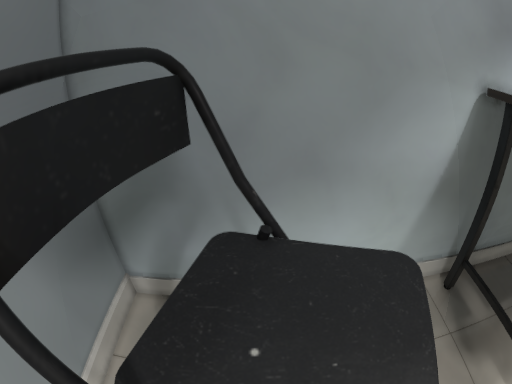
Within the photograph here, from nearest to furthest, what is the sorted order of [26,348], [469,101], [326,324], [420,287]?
[26,348], [326,324], [420,287], [469,101]

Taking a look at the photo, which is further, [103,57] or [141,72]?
[141,72]

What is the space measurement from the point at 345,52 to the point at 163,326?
635 mm

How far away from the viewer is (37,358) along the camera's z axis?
0.353 feet

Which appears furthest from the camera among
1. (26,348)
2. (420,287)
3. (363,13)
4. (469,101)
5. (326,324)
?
(469,101)

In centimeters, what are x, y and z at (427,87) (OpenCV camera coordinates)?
(45.1, -27.5, 53.9)

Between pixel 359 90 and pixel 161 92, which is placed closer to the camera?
pixel 161 92

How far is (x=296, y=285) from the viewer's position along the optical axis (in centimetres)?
35.8

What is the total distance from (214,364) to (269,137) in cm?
49.7

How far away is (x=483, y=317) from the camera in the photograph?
0.624m

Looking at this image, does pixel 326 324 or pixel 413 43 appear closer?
pixel 326 324

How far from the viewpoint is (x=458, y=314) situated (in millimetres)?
673

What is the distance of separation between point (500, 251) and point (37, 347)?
154.0 centimetres

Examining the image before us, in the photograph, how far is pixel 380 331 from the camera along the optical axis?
0.272 meters

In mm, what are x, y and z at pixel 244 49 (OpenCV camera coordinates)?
(-25, -315, 513)

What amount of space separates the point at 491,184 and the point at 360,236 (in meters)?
0.476

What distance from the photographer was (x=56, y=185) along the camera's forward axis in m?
0.207

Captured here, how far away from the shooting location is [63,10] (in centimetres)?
42.3

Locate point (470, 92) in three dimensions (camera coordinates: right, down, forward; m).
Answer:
(0.624, -0.289, 0.532)

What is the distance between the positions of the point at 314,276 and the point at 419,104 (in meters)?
0.532

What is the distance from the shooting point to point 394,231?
29.89 inches

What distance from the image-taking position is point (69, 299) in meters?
0.516

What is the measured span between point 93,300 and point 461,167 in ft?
3.986
